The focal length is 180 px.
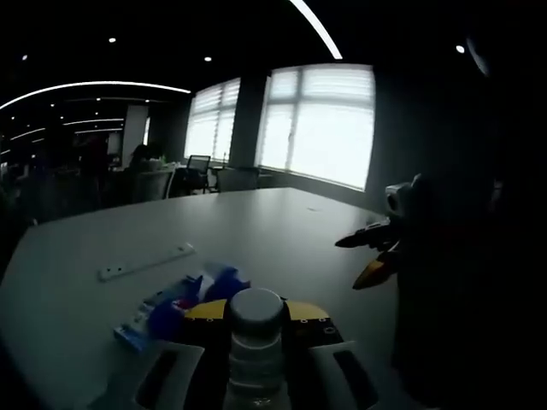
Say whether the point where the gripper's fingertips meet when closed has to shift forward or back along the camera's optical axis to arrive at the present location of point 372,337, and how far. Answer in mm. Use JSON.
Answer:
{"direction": "forward", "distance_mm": 135}

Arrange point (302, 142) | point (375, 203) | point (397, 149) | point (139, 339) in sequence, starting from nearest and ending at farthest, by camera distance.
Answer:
point (139, 339) < point (397, 149) < point (375, 203) < point (302, 142)

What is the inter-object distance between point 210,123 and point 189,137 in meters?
0.883

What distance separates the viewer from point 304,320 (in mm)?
81

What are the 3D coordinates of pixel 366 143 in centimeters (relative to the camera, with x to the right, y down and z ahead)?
(116.1, -86.2, 178.2)

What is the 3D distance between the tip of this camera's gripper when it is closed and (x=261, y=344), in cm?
4.7

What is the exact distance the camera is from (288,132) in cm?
248.0

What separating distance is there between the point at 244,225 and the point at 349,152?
6.068ft

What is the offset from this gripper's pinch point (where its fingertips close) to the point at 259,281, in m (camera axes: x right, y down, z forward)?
(-0.017, 0.107, 0.295)

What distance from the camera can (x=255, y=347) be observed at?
81 millimetres

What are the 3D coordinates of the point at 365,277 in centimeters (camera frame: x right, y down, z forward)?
(15.4, 9.6, 24.5)

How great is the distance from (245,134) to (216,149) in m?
0.956

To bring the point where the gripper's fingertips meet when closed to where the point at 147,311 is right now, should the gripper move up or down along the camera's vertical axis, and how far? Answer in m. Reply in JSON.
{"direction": "down", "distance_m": 0.139}

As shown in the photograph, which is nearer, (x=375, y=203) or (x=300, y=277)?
(x=300, y=277)

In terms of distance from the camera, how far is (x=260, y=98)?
100.28 inches

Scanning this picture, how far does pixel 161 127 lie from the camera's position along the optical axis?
423.4 cm

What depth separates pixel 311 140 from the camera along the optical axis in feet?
7.455

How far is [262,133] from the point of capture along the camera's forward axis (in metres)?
2.748

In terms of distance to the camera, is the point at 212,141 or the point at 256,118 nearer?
the point at 256,118

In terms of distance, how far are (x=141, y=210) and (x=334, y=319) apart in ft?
2.970

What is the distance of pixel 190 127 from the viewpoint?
13.120ft

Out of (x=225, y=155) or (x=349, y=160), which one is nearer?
(x=349, y=160)

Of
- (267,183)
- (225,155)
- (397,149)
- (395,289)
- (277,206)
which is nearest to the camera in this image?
(395,289)

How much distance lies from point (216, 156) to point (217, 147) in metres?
0.203

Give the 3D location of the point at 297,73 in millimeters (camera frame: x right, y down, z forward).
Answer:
(451, -2174, 2116)

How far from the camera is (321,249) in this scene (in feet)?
1.934

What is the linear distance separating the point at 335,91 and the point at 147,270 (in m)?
2.595
